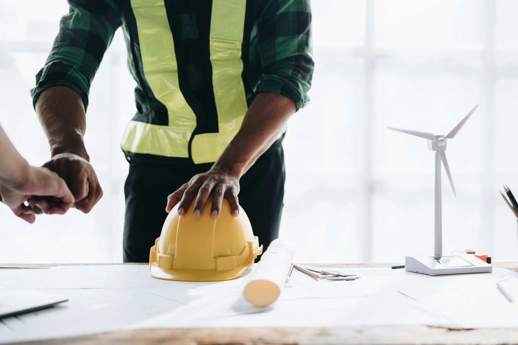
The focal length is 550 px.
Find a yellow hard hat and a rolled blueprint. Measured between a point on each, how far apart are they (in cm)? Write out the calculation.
Yellow hard hat: at (204, 246), depth ≈ 107.1 cm
Rolled blueprint: at (270, 273), depth ≈ 94.3 cm
Gap across the image ≈ 12.9 cm
Depth gap = 107.1 - 94.3 = 12.8 cm
Distance = √(gap across the image² + depth gap²) = √(12.9² + 12.8²) = 18.2 cm
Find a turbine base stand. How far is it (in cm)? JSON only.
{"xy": [446, 265], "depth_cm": 113.9}
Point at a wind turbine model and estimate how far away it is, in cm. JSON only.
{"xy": [438, 258], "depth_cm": 118.7}
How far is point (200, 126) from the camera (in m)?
1.392
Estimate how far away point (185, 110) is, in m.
1.398
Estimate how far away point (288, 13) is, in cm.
138.3
